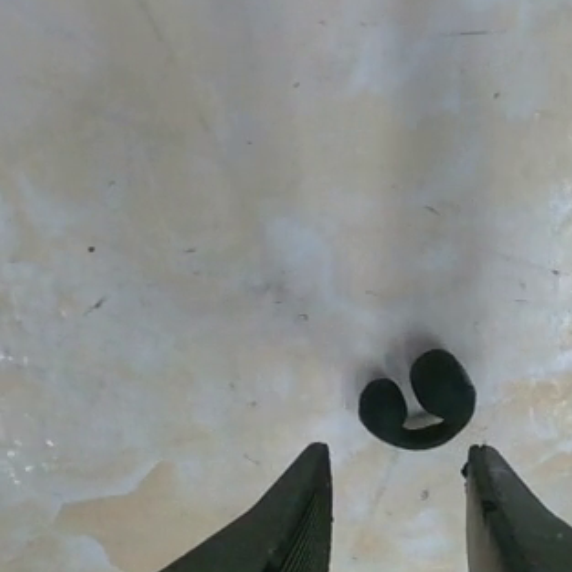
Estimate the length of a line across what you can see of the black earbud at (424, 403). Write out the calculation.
Actual size ≈ 2.6 cm
Opposite edges: (371, 432), (469, 379)
Size in pixels = √((469 - 371)² + (432 - 379)²) = 111 px
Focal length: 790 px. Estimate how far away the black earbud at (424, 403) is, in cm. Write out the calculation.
Depth = focal length · actual size / size in pixels = 790 · 2.6 / 111 = 18.5 cm
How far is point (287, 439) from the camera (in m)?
0.19
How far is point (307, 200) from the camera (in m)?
0.17
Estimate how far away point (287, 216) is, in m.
0.17
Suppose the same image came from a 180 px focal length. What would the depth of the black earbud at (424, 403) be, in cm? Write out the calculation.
Depth = focal length · actual size / size in pixels = 180 · 2.6 / 111 = 4.2 cm
